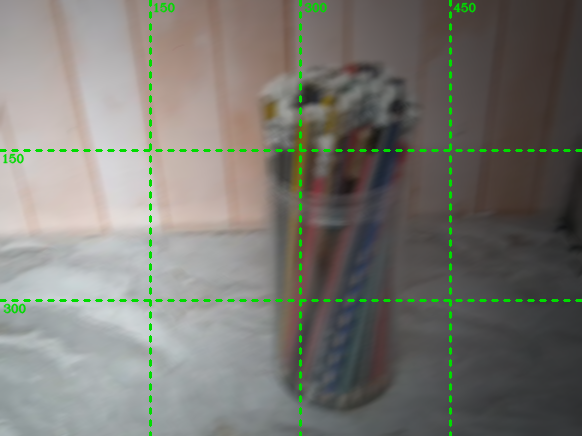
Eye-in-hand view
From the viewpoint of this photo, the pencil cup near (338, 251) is 11 inches away.
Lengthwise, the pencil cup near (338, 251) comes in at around 8 inches.
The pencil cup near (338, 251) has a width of 3 inches.
